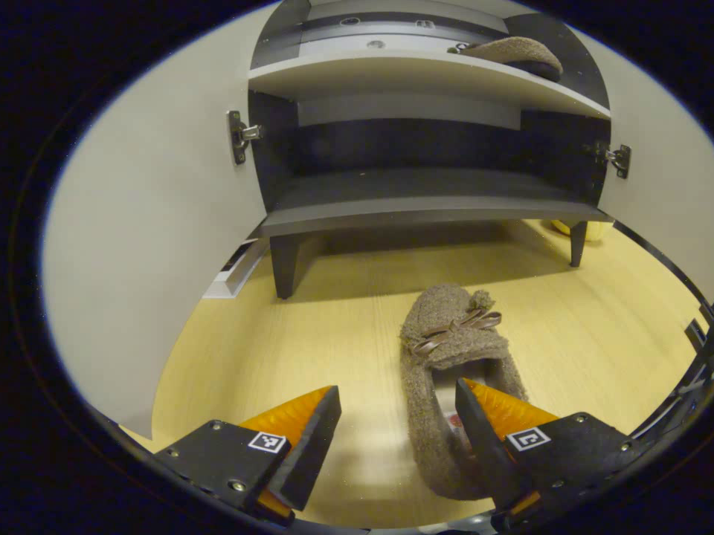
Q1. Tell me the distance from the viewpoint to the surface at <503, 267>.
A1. 32.2 centimetres

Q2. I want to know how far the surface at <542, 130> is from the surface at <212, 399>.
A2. 70.5 centimetres

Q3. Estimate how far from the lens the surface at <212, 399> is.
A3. 20.3 centimetres

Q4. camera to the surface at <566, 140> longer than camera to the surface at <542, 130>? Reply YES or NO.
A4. NO

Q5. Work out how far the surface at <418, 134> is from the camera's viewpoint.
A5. 36.4 centimetres

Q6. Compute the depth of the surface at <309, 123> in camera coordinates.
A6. 34.9 centimetres

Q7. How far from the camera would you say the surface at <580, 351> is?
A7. 17.3 centimetres

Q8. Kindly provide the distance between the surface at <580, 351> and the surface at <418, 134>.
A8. 46.9 centimetres

